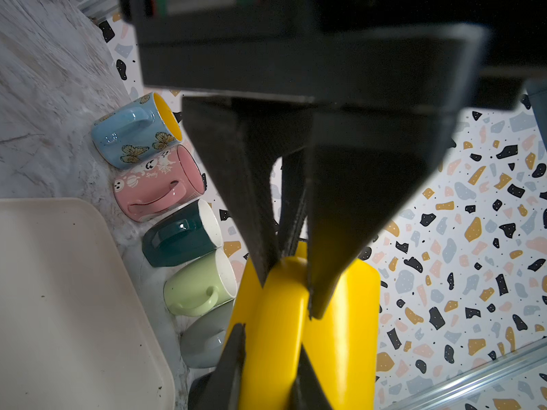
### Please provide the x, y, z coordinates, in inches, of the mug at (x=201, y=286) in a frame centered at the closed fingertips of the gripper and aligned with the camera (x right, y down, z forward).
(-3.7, 2.8, 10.4)

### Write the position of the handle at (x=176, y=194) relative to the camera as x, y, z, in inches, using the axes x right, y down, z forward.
(-4.8, -0.4, 12.8)

